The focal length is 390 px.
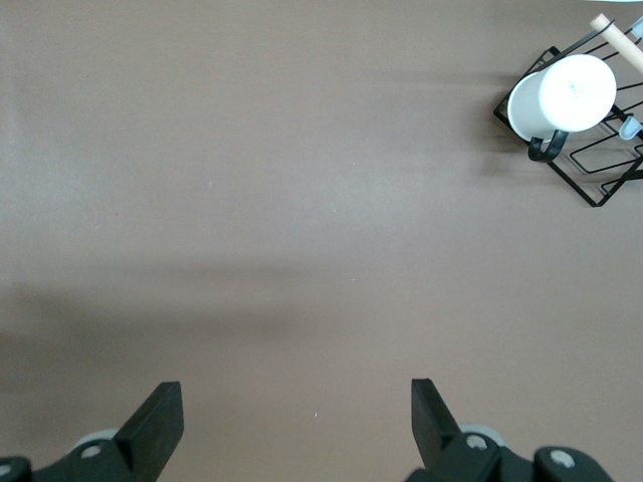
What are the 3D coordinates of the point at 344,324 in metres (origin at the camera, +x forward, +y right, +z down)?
(0.613, 0.031, 0.130)

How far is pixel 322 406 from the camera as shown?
2.033 ft

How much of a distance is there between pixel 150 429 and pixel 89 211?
571 millimetres

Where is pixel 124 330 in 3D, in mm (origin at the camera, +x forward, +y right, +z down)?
(605, -313, 138)

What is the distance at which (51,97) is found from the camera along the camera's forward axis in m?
0.581

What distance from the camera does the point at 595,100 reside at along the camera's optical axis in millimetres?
453

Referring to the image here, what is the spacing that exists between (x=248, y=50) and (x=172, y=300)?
40.1 centimetres

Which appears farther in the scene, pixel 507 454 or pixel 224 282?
pixel 224 282

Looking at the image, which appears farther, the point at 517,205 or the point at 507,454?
the point at 517,205

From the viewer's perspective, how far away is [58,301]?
599 mm

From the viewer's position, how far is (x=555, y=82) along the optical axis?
0.456 meters

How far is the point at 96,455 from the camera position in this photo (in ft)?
0.331

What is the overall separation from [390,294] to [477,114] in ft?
1.017

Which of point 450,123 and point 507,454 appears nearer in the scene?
point 507,454

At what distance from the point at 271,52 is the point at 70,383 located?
23.70 inches

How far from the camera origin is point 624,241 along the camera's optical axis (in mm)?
615

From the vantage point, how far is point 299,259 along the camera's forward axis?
1.987 feet
